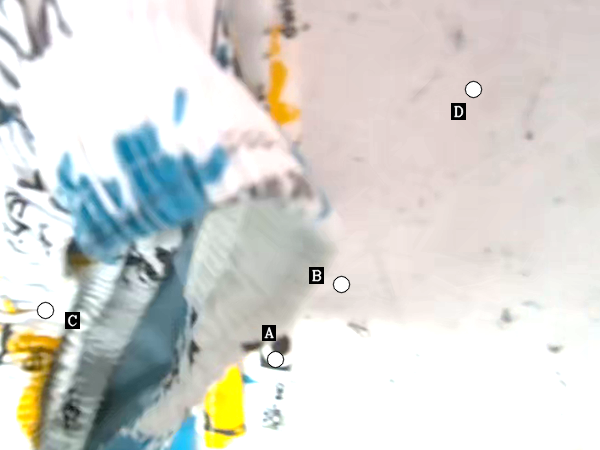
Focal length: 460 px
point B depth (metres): 0.13
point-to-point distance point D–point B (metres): 0.05
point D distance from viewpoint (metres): 0.12
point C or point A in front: point C
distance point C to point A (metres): 0.06
